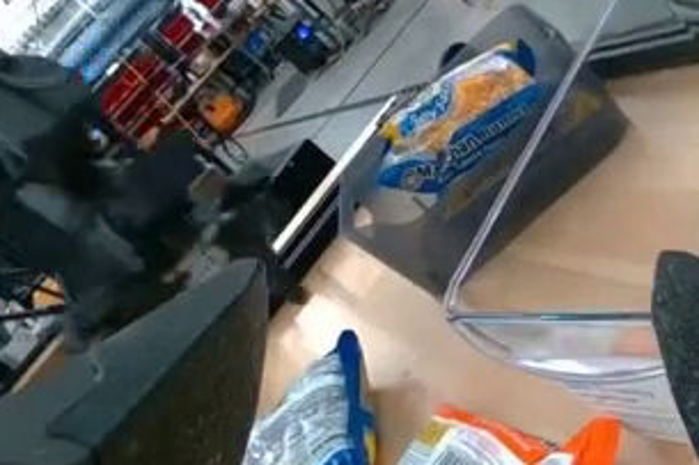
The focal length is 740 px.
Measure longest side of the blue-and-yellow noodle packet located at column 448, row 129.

13.5 centimeters

